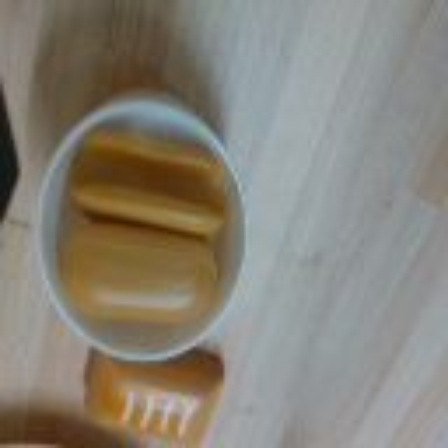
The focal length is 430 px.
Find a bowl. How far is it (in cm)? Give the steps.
Position in the image: (155, 113)
Edge pixels: (40, 225), (246, 225)
Size in pixels = 246 - 40 = 206 px
Actual size ~ 11.1 cm
Depth = focal length * actual size / size in pixels = 430 * 11.1 / 206 = 23.2 cm
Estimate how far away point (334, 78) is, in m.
0.256
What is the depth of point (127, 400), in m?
0.289
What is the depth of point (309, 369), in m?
0.343
